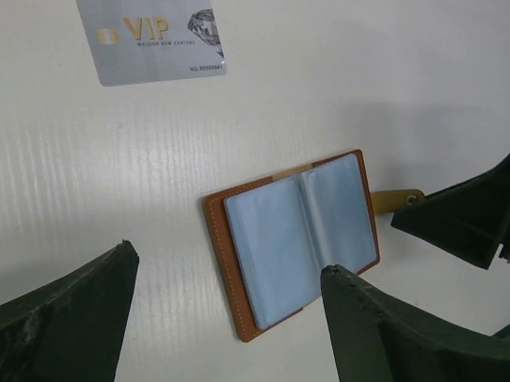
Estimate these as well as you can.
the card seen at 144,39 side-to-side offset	5cm left
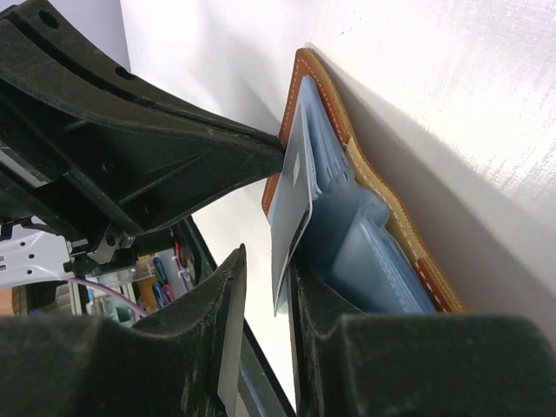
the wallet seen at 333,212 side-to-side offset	2cm right
